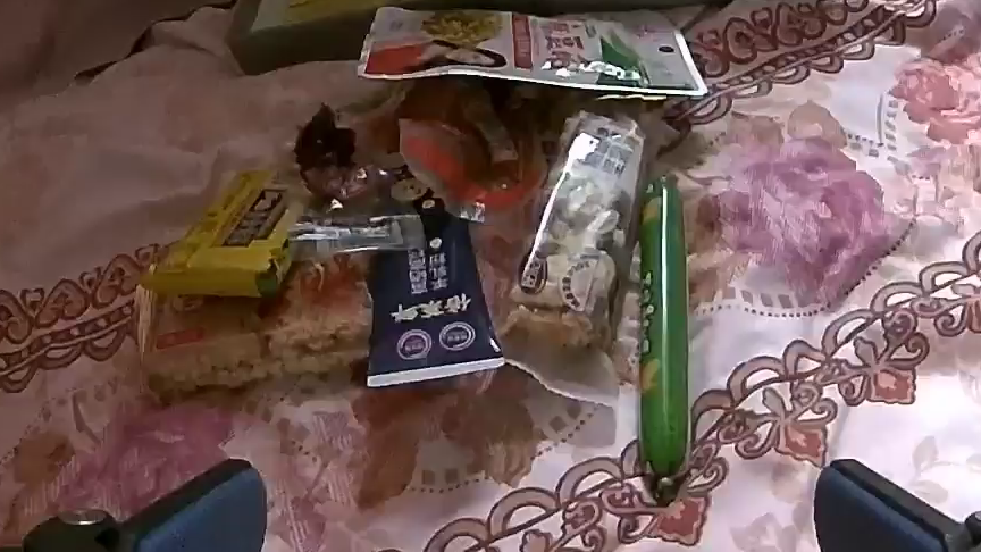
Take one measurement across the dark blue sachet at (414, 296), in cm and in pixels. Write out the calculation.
Actual size ≈ 4.2 cm
Edge pixels: (371, 305), (482, 282)
Apparent size = sqrt((482 - 371)^2 + (305 - 282)^2) = 113 px
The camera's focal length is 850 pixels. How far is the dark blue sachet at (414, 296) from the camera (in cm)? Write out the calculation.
Depth = focal length * actual size / apparent size = 850 * 4.2 / 113 = 31.6 cm
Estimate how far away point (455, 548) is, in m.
0.265
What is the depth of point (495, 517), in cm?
27.2
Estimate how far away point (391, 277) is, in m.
0.319
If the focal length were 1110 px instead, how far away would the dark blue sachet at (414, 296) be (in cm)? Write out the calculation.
Depth = focal length * actual size / apparent size = 1110 * 4.2 / 113 = 41.3 cm
